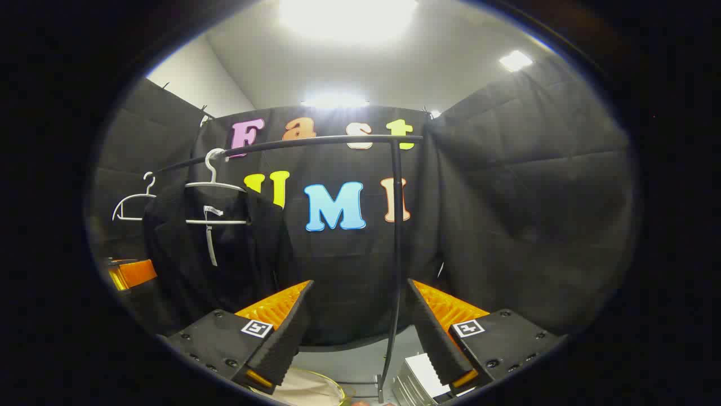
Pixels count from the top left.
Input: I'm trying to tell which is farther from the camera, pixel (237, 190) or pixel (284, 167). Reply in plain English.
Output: Pixel (284, 167) is deeper.
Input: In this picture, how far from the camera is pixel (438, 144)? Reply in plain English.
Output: Roughly 95.9 centimetres from the viewpoint.
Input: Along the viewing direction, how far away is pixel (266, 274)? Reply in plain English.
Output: I'd say 40.0 centimetres.
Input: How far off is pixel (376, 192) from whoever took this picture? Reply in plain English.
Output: Somewhere near 103.3 centimetres.
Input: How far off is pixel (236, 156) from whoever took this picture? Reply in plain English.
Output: Its depth is about 90.3 centimetres.
